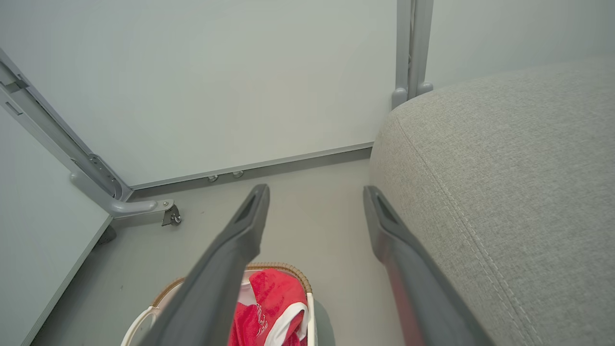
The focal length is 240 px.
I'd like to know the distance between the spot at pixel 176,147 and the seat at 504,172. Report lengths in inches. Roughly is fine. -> ~31 inches
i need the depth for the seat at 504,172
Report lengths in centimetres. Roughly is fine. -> The depth is 22 centimetres.
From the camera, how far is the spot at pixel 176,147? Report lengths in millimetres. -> 732 millimetres, roughly.
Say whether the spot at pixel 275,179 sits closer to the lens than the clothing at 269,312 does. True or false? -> False
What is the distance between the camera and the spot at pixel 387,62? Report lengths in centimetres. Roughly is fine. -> I'd estimate 58 centimetres.
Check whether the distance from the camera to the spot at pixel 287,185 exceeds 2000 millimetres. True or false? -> False
